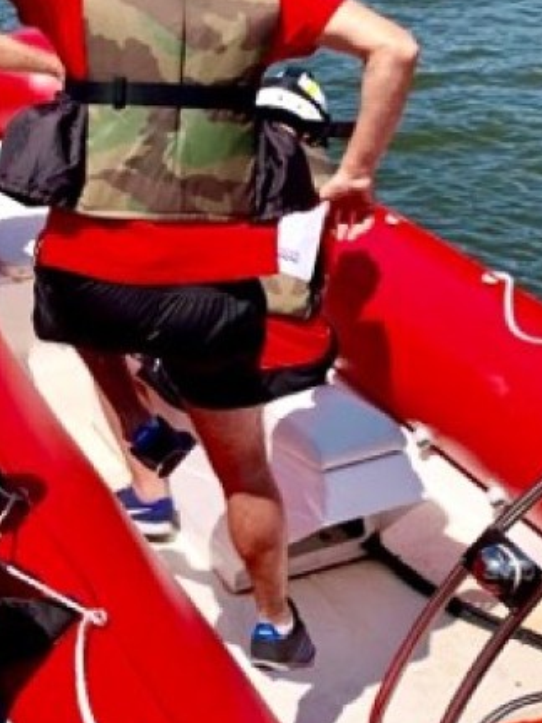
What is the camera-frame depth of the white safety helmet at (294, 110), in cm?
377.9
